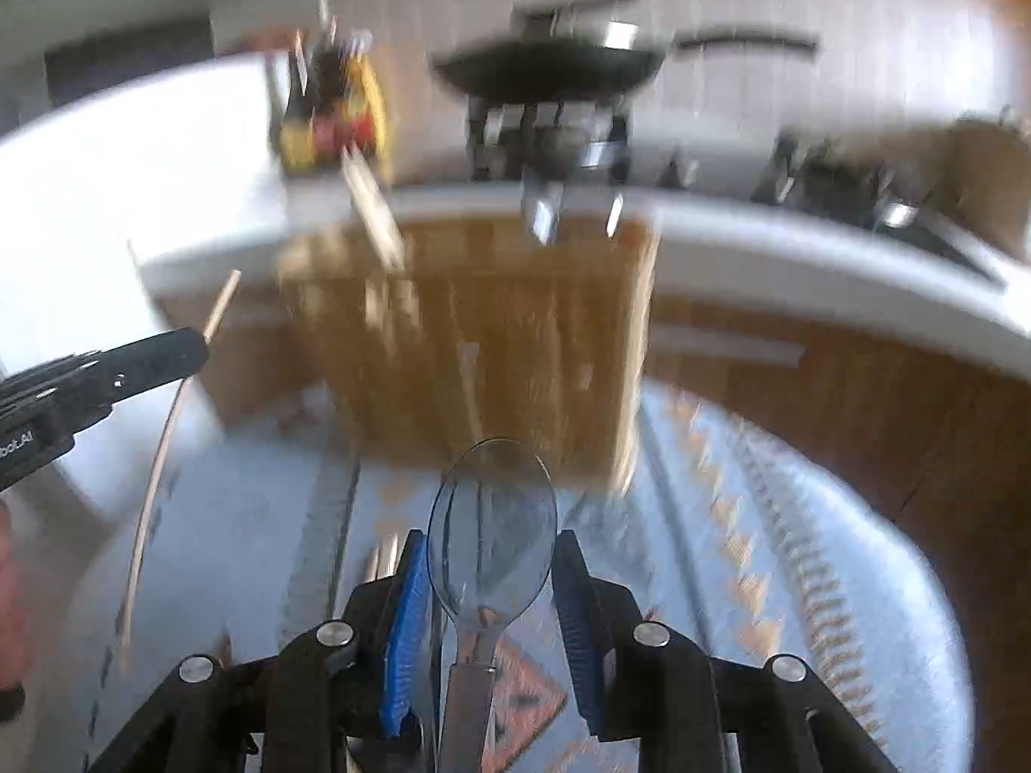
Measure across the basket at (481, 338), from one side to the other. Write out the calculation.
Physical span: about 14.9 cm
Edges: (446, 464), (472, 215)
Span in pixels = sqrt((472 - 446)^2 + (464 - 215)^2) = 250 px
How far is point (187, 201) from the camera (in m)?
0.522
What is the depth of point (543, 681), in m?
0.202
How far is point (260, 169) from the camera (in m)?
0.646
